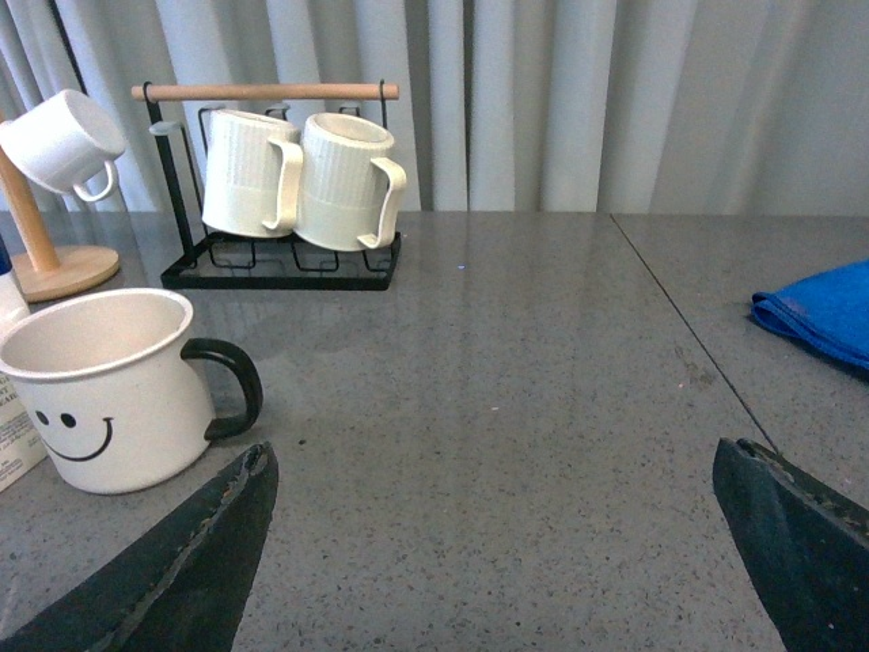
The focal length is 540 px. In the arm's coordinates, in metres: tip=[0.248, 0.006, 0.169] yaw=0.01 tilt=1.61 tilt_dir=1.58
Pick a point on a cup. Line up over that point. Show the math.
Cup: at (102, 387)
Where the gripper would land: below the picture
Error right in the picture ≈ -0.164 m
Error up in the picture ≈ 0.127 m
Picture right, in the arm's axes = (cos(yaw), sin(yaw)) = (cos(0.01), sin(0.01)) = (1.000, 0.010)
Picture up, in the arm's axes = (-sin(yaw), cos(yaw)) = (-0.010, 1.000)
Move = error right × picture right + error up × picture up = -0.164 × (1.000, 0.010) + 0.127 × (-0.010, 1.000) = (-0.165, 0.125) m
Target = tip + move = (0.248, 0.006) + (-0.165, 0.125) = (0.083, 0.131) m
Length of the move = √((-0.165)² + 0.125²) = 0.207 m
Lined up before moving (within 0.02 m)? 0.207 ≥ 0.02, so no
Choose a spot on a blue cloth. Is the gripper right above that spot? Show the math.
Blue cloth: at (822, 313)
Where the gripper would land: below the picture
Error right in the picture ≈ 0.282 m
Error up in the picture ≈ 0.291 m
Picture right, in the arm's axes = (cos(yaw), sin(yaw)) = (cos(0.01), sin(0.01)) = (1.000, 0.010)
Picture up, in the arm's axes = (-sin(yaw), cos(yaw)) = (-0.010, 1.000)
Move = error right × picture right + error up × picture up = 0.282 × (1.000, 0.010) + 0.291 × (-0.010, 1.000) = (0.279, 0.294) m
Target = tip + move = (0.248, 0.006) + (0.279, 0.294) = (0.527, 0.300) m
Length of the move = √(0.279² + 0.294²) = 0.405 m
Lined up (within 0.02 m)? 0.405 ≥ 0.02, so no
